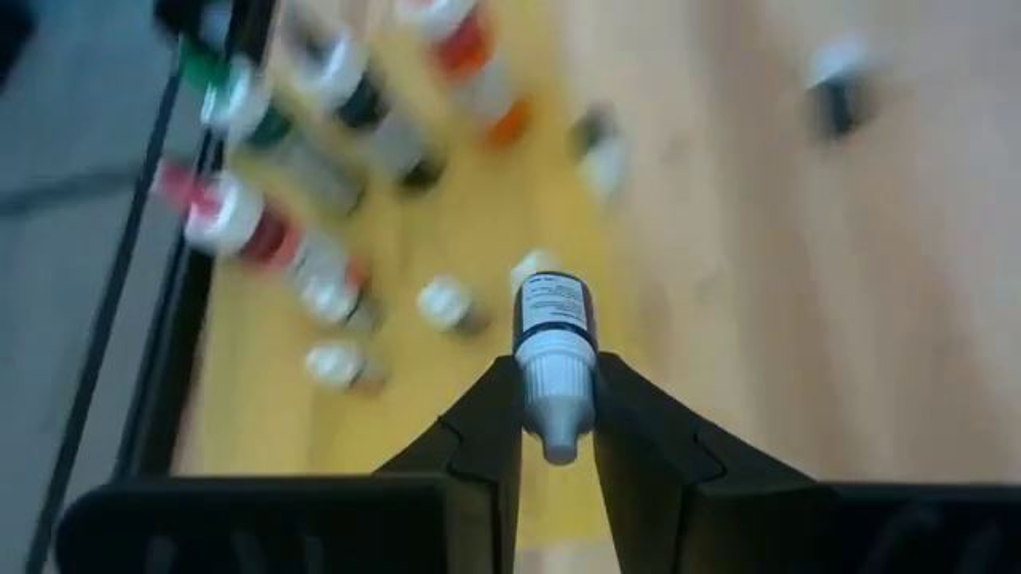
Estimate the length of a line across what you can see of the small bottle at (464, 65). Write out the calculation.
Actual size ≈ 2.9 cm
Edges: (445, 79), (495, 45)
Size in the image = sqrt((495 - 445)^2 + (79 - 45)^2) = 60 px
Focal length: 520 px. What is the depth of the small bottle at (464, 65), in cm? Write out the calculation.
Depth = focal length * actual size / size in the image = 520 * 2.9 / 60 = 25.1 cm
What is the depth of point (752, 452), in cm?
6.6
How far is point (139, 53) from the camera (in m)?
2.17
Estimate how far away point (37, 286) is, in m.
1.82
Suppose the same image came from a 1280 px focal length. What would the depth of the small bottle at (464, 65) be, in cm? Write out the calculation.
Depth = focal length * actual size / size in the image = 1280 * 2.9 / 60 = 61.9 cm
